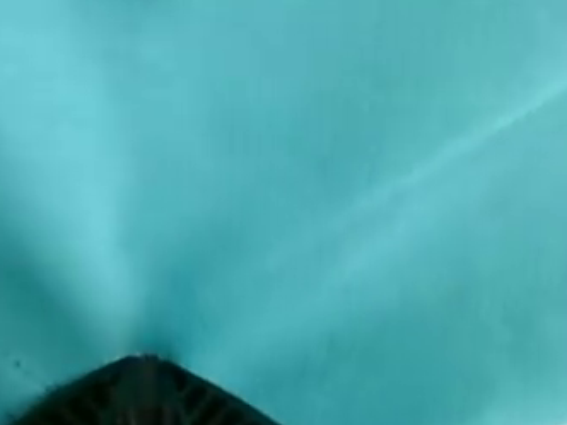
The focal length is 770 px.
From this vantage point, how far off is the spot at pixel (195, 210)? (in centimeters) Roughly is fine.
13 cm
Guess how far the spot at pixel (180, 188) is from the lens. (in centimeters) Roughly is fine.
13 cm
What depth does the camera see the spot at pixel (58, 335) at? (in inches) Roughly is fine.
5 in
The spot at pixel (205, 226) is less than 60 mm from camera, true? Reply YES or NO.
NO
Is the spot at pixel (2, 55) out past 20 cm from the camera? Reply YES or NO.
NO
